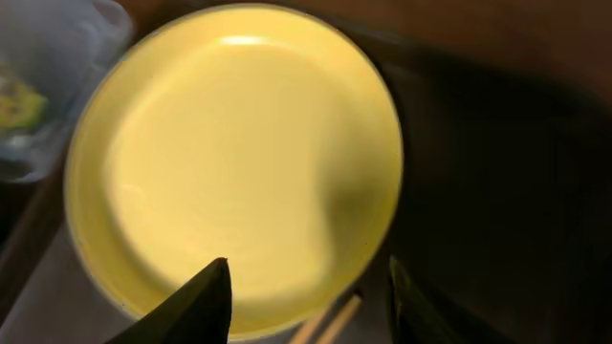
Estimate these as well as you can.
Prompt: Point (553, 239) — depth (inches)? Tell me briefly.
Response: It's about 6.1 in away.

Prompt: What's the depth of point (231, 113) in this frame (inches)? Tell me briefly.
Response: Close to 7.5 in.

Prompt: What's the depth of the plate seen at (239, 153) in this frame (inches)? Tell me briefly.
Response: Approximately 7.2 in.

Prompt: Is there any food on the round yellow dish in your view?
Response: No, the yellow dish is empty.

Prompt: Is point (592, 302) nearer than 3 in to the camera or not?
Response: no

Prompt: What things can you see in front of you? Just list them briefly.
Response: Yellow plate, two thin sticks, clear container, gripper fingers

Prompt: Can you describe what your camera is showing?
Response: A blurry view from above shows an empty round yellow plate between a clear container and a dark area, with two thin light-brown sticks and dark gripper fingers at the bottom.

